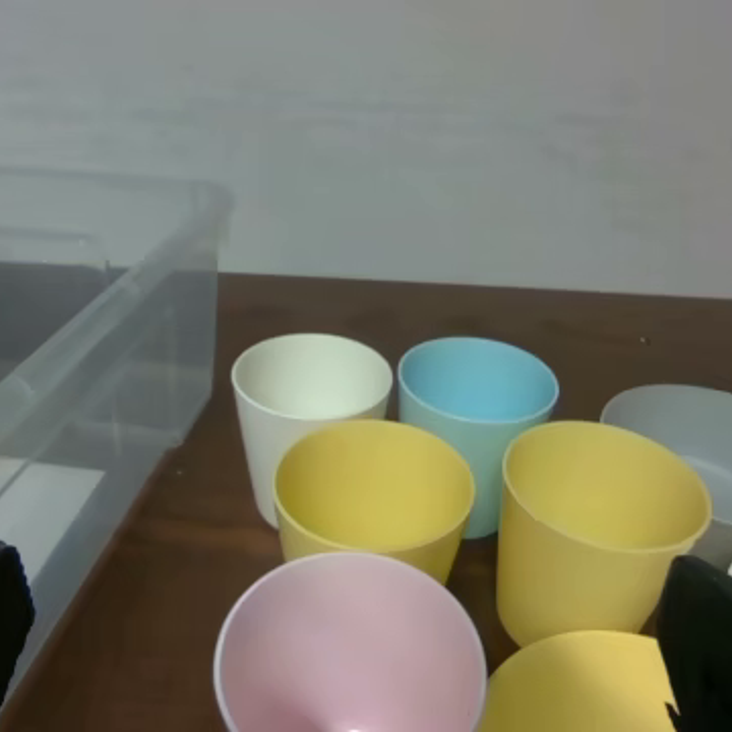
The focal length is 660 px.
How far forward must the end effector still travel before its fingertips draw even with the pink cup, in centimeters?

10 centimetres

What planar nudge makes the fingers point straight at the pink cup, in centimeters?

right by 1 centimetre, down by 12 centimetres

